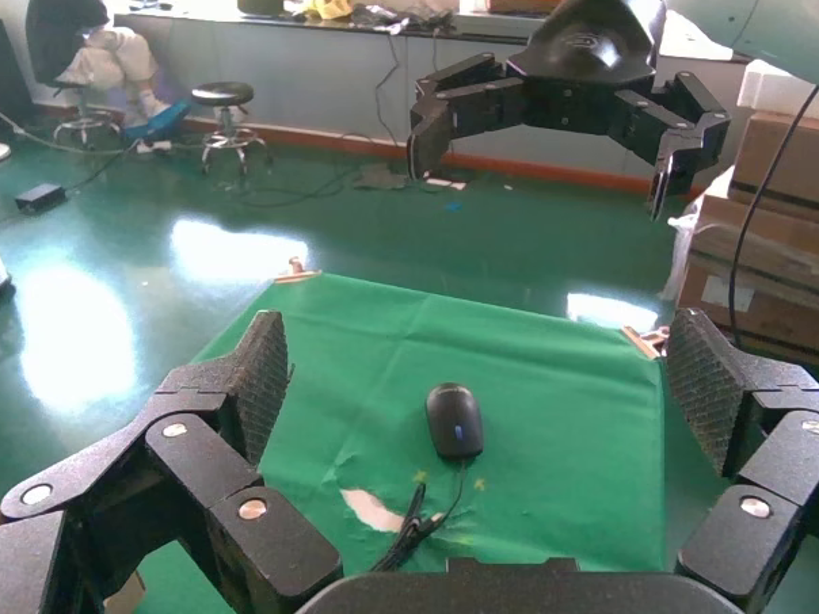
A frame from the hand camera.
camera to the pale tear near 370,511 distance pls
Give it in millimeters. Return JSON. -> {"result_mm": 593}
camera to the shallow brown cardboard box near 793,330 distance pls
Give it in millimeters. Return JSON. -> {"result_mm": 2306}
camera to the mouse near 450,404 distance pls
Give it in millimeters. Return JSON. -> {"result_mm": 688}
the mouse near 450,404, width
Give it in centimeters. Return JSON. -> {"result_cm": 6.1}
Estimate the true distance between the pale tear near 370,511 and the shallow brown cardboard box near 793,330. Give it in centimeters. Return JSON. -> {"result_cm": 224.9}
